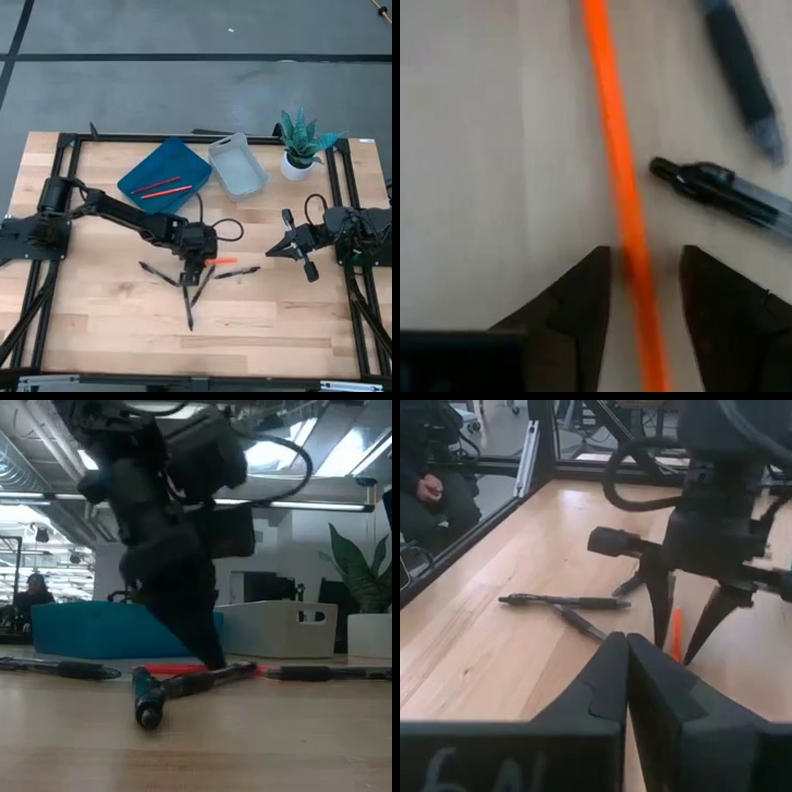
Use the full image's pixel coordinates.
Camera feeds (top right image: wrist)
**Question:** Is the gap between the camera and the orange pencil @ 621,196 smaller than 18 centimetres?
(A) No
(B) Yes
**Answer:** B

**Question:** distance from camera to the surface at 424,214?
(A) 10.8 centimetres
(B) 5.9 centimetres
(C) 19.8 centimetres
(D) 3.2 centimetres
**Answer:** A

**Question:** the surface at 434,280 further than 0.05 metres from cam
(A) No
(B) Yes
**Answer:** B

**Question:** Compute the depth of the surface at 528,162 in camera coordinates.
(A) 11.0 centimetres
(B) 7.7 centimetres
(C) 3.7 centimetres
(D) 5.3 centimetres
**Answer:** A

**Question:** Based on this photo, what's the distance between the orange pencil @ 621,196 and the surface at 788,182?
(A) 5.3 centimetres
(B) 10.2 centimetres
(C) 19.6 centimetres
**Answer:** A

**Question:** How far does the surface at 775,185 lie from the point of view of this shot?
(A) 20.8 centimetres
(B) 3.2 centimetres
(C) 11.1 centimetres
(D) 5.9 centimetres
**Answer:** C

